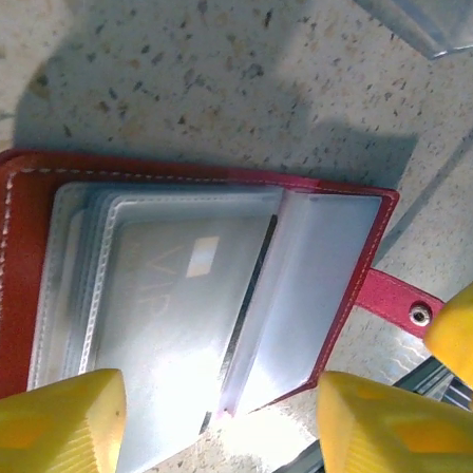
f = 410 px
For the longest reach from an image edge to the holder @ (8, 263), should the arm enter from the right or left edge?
Right.

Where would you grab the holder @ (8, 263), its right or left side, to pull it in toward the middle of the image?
Right.

